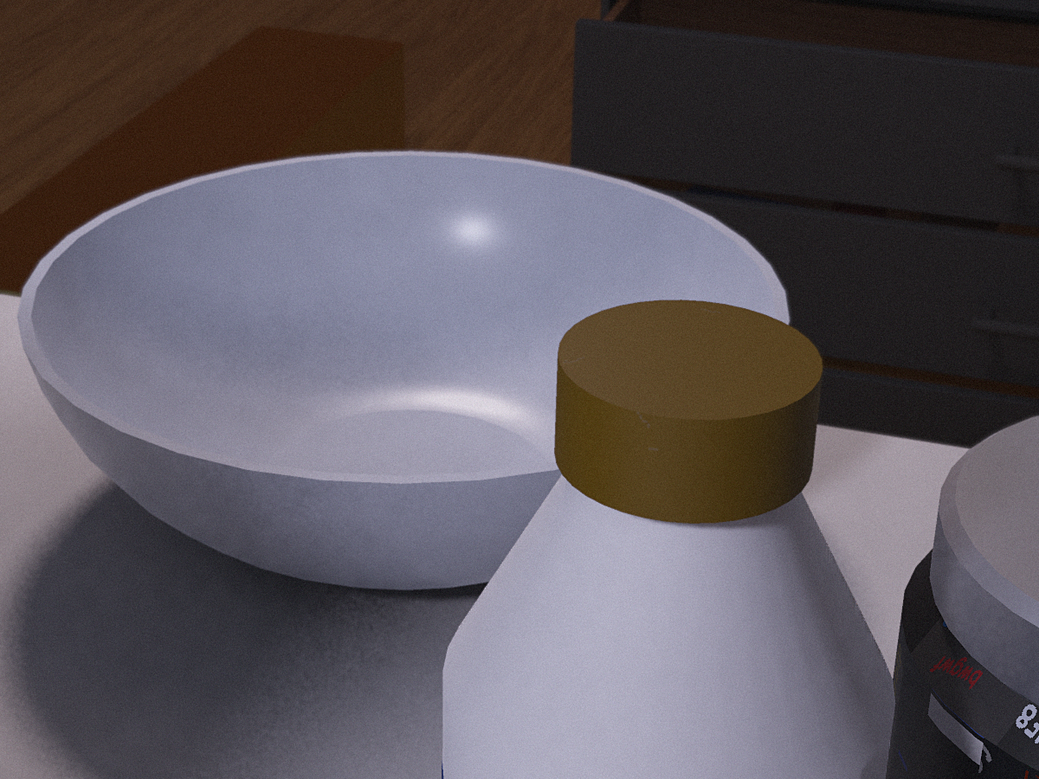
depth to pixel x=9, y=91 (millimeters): 2889
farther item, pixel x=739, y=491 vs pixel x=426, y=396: pixel x=426, y=396
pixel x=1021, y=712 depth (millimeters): 264
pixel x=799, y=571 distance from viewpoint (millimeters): 231
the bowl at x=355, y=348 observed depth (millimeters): 524
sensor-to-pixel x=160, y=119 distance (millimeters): 2201
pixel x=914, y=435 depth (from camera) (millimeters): 1606
